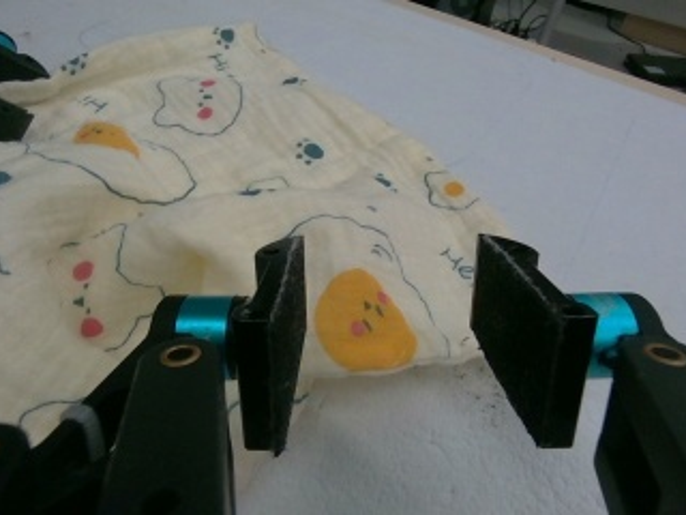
nearest to cam (the spot at (652,162)|the spot at (500,415)): the spot at (500,415)
closest to lens, the spot at (470,179) or the spot at (406,473): the spot at (406,473)
sensor-to-spot at (247,56) distance: 0.298 m
the spot at (579,492) distance from viewpoint: 0.144 m
d(the spot at (365,149), the spot at (500,415)): 0.147 m
depth at the spot at (365,149): 0.246 m
